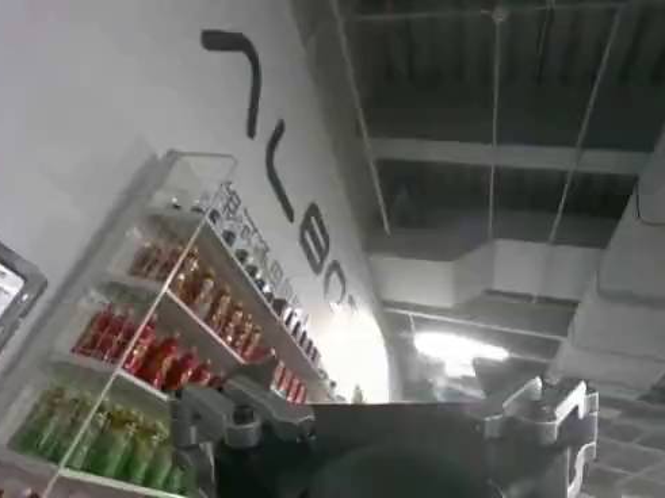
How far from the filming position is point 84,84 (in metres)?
1.629

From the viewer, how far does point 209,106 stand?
90.58 inches

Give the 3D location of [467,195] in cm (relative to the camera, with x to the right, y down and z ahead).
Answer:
(162.0, -63.6, 528.5)

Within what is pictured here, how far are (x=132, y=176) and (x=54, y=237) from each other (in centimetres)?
41.7

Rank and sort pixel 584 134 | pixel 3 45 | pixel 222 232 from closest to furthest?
1. pixel 3 45
2. pixel 222 232
3. pixel 584 134

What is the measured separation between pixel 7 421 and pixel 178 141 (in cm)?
127.6

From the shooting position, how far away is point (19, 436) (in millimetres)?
1429

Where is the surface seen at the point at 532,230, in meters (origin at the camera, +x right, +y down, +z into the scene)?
(2.195, -0.200, 4.789)

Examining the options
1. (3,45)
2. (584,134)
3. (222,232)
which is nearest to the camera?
(3,45)

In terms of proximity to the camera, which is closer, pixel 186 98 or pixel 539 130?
pixel 186 98

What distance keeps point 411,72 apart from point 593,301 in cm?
293.9

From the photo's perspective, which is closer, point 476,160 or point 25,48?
point 25,48

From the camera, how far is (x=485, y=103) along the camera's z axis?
13.783 ft

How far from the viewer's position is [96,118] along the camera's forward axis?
1.691 metres

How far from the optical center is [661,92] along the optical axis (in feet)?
12.306

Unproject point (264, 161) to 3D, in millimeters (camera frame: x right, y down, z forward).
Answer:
(-428, -556, 2907)

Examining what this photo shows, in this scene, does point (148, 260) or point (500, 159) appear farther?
point (500, 159)

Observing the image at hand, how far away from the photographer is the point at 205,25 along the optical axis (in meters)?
2.195

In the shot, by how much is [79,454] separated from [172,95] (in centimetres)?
147.2

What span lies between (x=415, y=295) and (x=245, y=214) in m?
3.417

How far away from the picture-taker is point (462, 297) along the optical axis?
17.871 feet

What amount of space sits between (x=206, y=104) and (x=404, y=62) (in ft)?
9.064

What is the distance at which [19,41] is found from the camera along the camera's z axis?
1.407m
